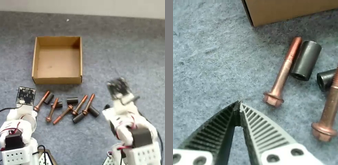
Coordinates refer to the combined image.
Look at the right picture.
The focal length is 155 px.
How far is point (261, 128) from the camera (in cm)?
9.6
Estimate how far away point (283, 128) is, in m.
0.147
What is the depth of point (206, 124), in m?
0.099
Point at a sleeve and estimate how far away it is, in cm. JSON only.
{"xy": [305, 59], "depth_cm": 14.0}
